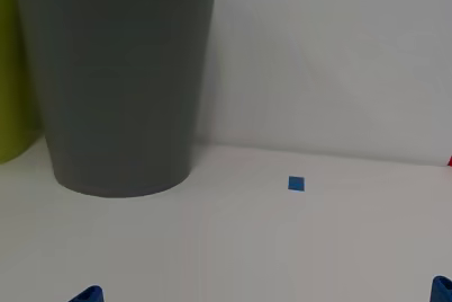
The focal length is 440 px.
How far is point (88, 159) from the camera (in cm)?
44.2
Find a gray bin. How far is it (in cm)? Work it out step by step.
Pixel: (117, 73)
Edge pixels: (32, 71), (199, 87)
Span in the image = √((199 - 32)² + (87 - 71)²) = 168 px
True span ≈ 16.4 cm
Depth = focal length × true span / span in the image = 440 × 16.4 / 168 = 43.0 cm
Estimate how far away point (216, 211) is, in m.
0.456
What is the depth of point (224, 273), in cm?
36.3
